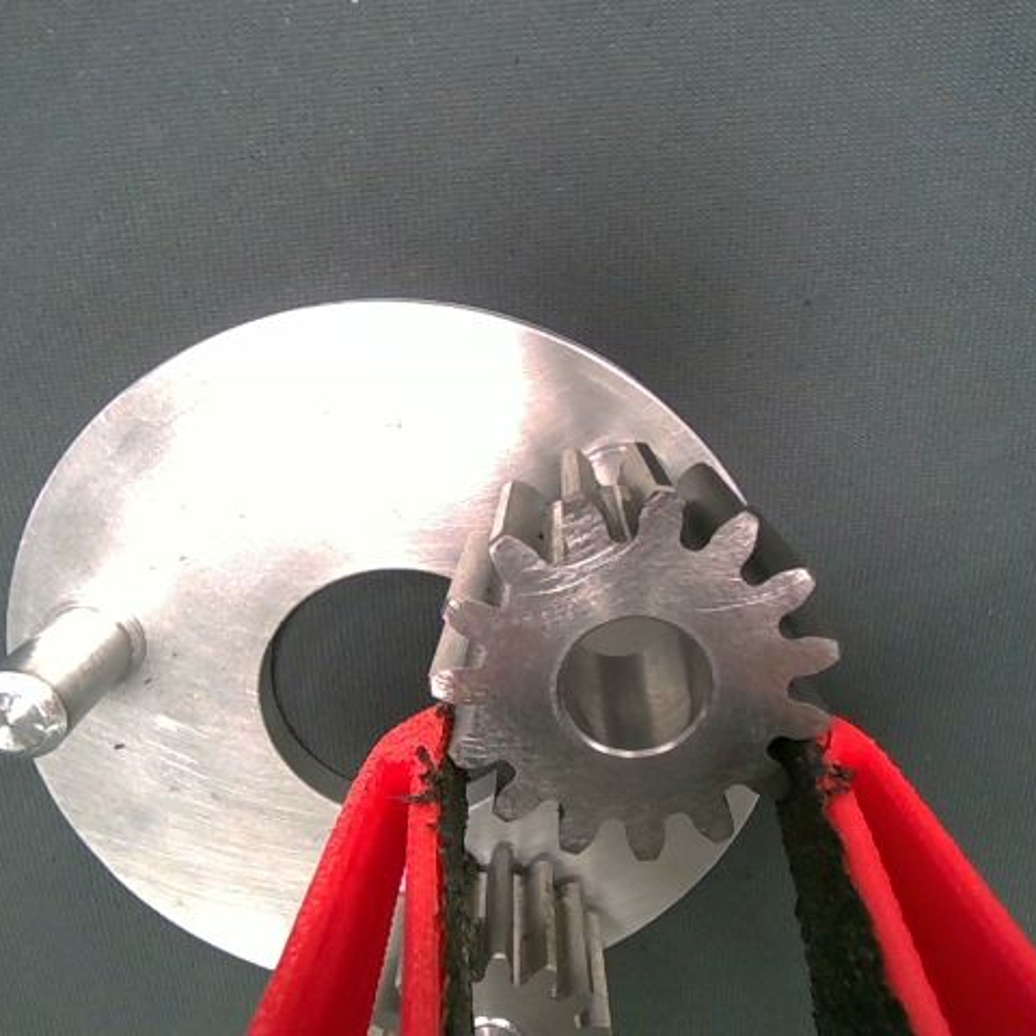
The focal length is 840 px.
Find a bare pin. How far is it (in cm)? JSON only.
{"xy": [46, 680], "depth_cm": 11.8}
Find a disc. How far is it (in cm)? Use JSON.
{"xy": [238, 540], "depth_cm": 13.6}
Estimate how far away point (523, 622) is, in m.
0.080
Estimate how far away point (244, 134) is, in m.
0.124
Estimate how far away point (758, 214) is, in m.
0.130
